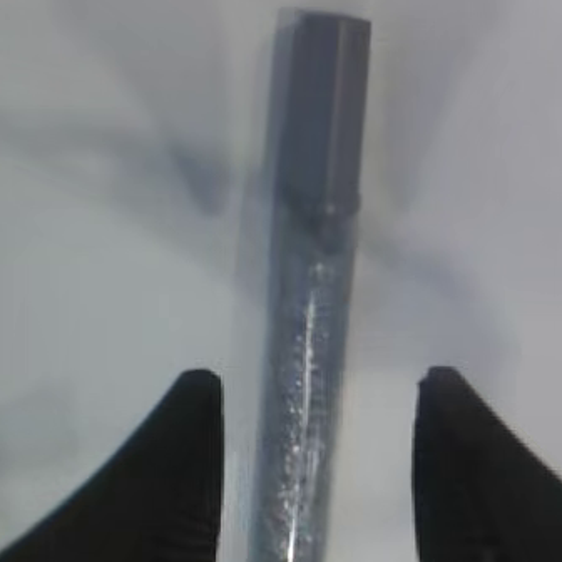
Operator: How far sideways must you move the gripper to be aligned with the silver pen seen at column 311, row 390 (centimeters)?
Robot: Left 0.1 cm
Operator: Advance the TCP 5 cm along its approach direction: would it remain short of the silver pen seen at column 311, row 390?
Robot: No
